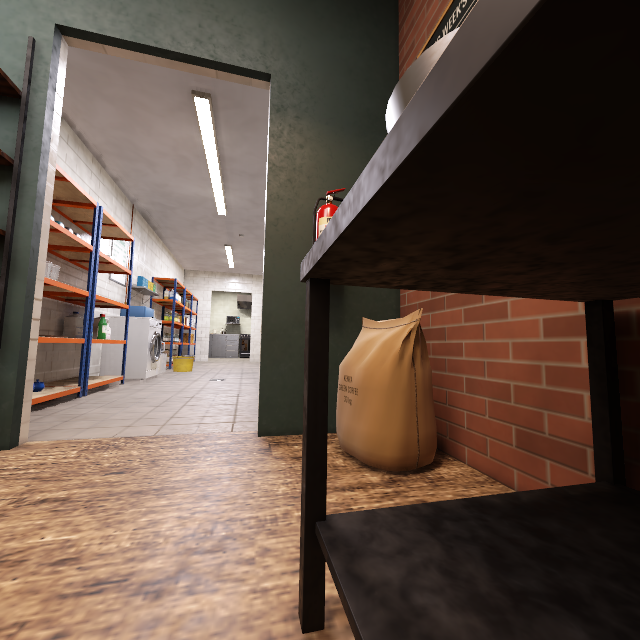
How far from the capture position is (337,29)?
1.93 m

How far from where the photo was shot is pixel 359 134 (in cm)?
190.4

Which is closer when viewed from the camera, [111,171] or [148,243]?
[111,171]

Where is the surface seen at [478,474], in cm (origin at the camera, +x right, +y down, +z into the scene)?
(62.5, 60.9, 117.4)

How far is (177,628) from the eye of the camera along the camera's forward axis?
51.5 centimetres

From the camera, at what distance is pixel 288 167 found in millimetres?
1771

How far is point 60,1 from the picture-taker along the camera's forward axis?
60.86 inches

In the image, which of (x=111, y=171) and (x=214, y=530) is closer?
(x=214, y=530)

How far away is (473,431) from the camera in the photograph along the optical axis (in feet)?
4.06

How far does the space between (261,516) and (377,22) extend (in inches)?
113.00

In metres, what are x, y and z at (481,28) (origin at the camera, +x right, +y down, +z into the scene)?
(0.077, -0.138, 0.141)

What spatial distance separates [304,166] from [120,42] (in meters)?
1.17

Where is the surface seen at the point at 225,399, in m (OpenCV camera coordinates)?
(-0.852, 0.717, 2.687)

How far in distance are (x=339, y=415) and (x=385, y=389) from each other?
33.8 cm

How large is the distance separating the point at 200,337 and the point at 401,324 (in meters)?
8.42

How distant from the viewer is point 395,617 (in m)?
0.34

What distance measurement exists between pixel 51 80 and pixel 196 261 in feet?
22.10

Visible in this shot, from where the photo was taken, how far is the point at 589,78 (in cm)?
14.3

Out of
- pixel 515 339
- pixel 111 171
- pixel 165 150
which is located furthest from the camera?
pixel 111 171

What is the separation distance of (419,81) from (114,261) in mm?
3709

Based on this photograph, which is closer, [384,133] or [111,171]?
[384,133]

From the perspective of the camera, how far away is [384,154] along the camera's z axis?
24.1 cm

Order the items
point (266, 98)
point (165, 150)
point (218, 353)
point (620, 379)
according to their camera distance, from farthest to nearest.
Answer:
1. point (218, 353)
2. point (165, 150)
3. point (266, 98)
4. point (620, 379)
